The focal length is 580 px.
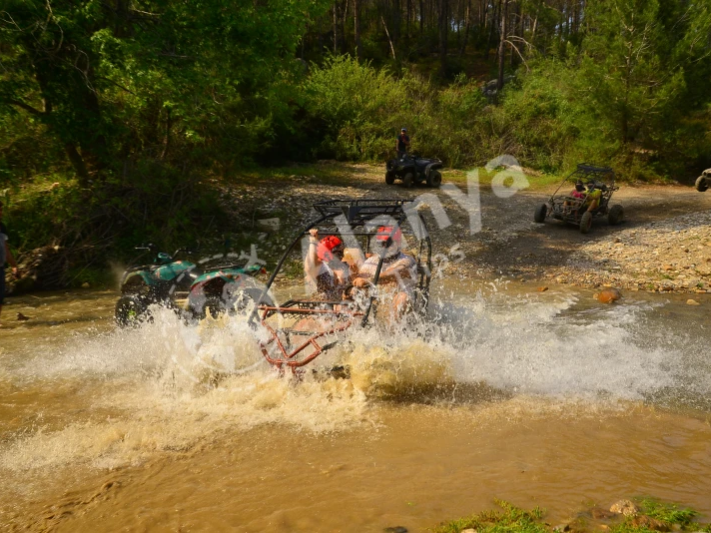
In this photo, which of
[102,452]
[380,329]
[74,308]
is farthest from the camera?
[74,308]

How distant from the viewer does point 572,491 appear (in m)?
4.31

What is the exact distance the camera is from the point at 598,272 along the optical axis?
10940mm

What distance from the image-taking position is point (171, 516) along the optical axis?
3990 millimetres

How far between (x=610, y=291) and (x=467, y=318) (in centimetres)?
314

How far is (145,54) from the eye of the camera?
999 cm

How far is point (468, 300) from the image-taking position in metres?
9.65

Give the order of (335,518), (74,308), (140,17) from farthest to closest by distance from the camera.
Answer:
(140,17) > (74,308) > (335,518)

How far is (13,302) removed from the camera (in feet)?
30.5

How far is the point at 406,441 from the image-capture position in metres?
5.06

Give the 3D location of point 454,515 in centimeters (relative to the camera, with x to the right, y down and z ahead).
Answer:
(68, 171, 398)

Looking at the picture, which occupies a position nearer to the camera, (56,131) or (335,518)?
(335,518)

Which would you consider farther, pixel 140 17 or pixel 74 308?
pixel 140 17

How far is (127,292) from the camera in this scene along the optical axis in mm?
7880

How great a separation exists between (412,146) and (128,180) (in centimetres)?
1388

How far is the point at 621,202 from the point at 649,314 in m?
9.19

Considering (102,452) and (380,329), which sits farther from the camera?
(380,329)

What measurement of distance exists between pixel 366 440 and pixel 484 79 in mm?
34376

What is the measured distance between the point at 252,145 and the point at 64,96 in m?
6.17

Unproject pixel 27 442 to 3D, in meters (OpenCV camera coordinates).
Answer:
(-2.87, 1.54, 5.01)

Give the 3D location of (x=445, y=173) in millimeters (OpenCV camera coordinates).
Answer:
(3412, -3527, 21875)

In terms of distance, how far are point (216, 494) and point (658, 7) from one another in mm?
19533

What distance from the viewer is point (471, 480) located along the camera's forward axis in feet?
14.6
